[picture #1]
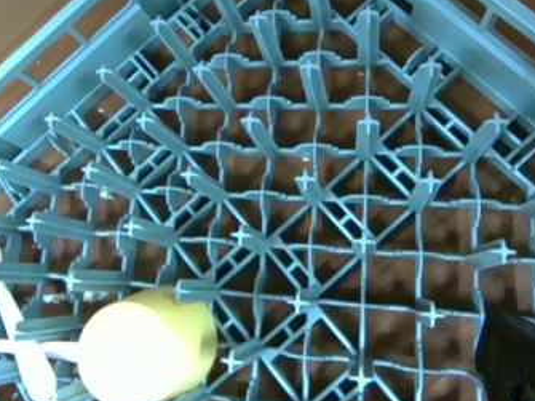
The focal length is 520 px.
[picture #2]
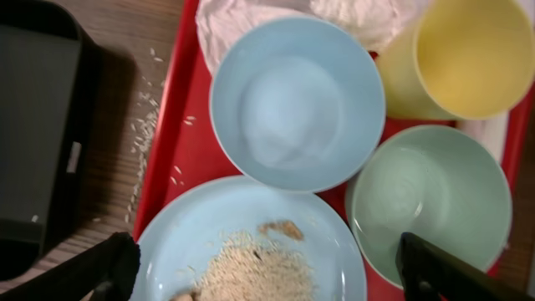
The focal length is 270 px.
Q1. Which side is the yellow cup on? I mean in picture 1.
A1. left

